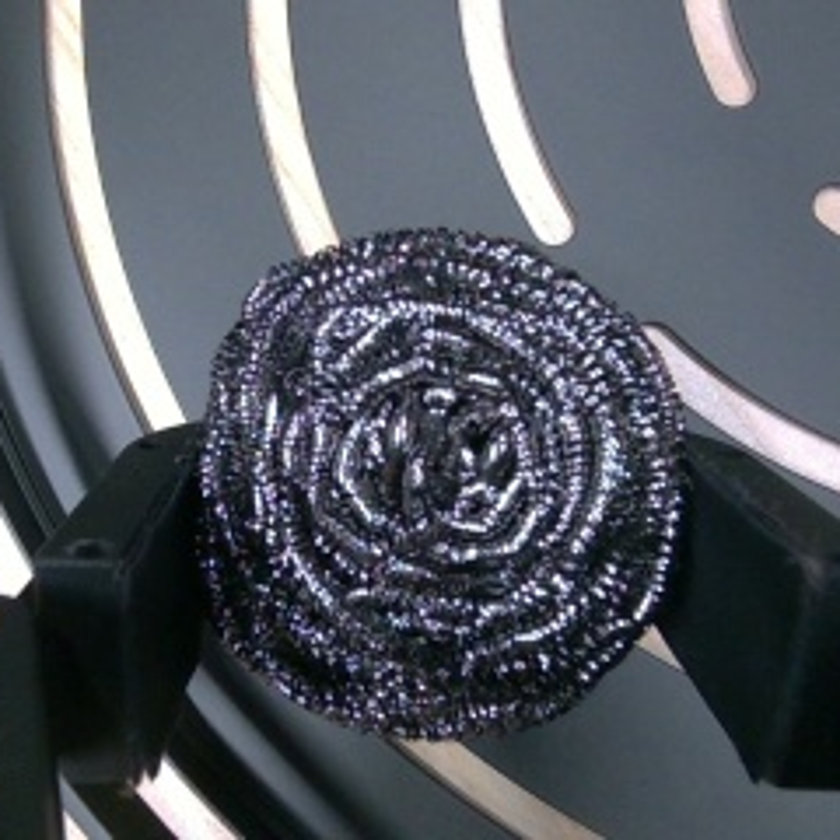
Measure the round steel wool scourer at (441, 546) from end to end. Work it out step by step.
Physical size ≈ 4.7 cm
Edges: (441, 232), (441, 736)
Size in the image = 736 - 232 = 504 px
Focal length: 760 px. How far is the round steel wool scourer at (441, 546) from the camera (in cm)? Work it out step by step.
Distance from the camera = focal length × physical size / size in the image = 760 × 4.7 / 504 = 7.1 cm
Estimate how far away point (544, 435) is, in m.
0.07
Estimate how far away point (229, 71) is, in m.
0.14
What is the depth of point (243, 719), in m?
0.14
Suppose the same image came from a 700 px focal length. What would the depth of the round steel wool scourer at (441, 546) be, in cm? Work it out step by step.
Distance from the camera = focal length × physical size / size in the image = 700 × 4.7 / 504 = 6.5 cm
